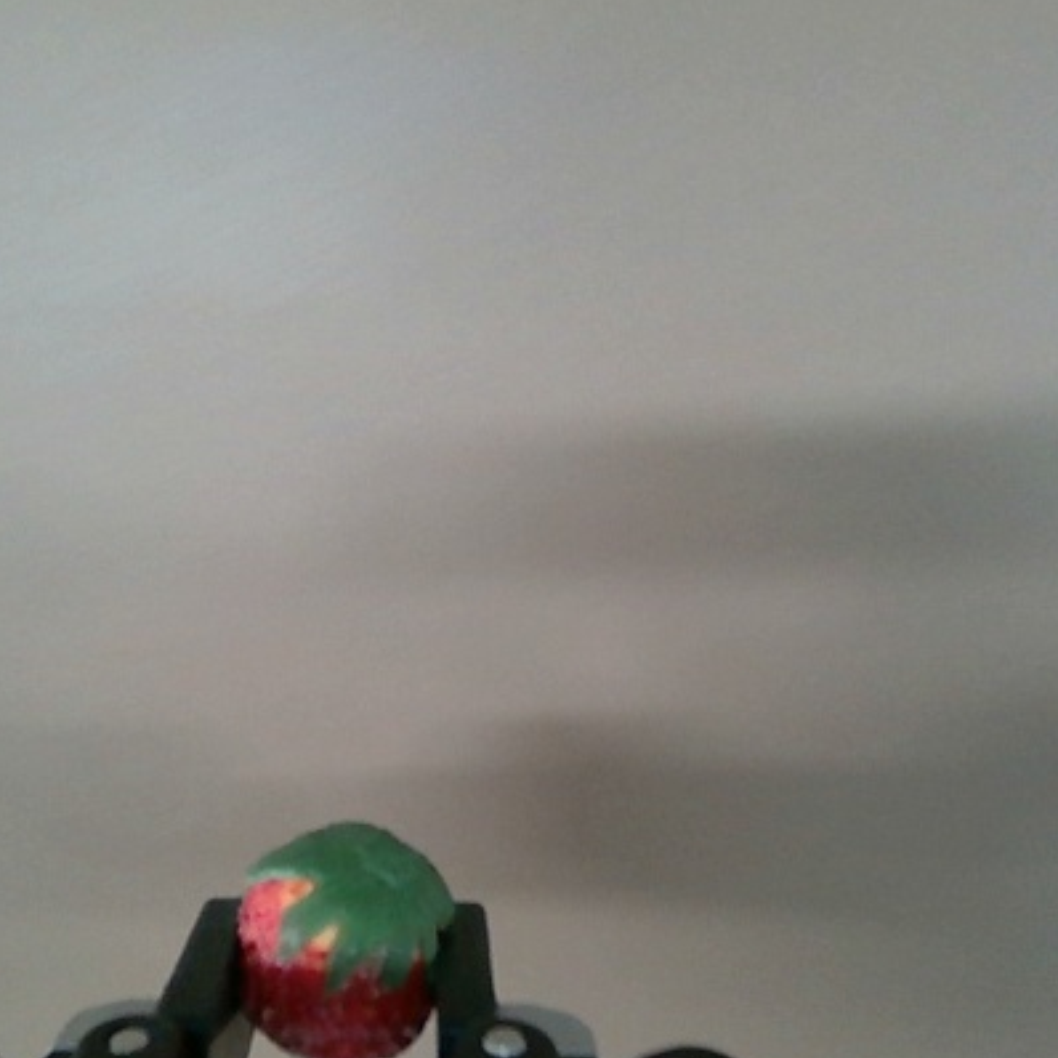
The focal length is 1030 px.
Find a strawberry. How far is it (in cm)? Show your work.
Pixel: (346, 905)
Endpoints: (239, 922), (428, 965)
Span in the image = √((428 - 239)² + (965 - 922)²) = 194 px
Real span ≈ 2.7 cm
Distance from the camera = focal length · real span / span in the image = 1030 · 2.7 / 194 = 14.3 cm
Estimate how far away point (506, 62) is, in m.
0.203
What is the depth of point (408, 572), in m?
0.231
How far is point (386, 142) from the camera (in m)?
0.210
